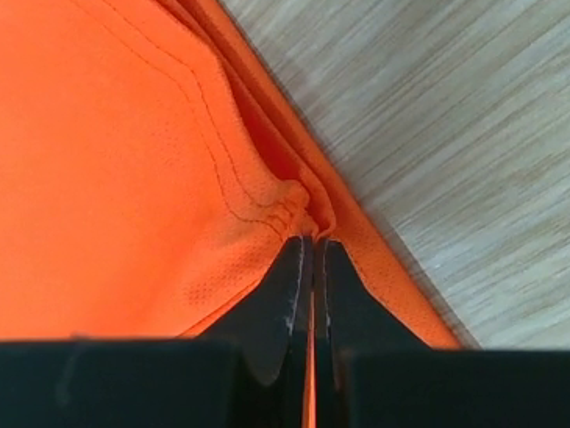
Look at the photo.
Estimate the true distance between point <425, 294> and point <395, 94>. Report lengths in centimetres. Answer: Roughly 5.4cm in a straight line.
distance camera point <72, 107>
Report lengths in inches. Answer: Roughly 6.7in from the viewpoint.
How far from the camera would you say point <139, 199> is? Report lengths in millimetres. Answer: Around 178mm.
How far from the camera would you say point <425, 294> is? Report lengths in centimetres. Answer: I'd say 16.0cm.
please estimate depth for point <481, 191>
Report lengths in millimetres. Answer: Its depth is about 141mm.
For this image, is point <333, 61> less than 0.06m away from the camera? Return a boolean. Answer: False
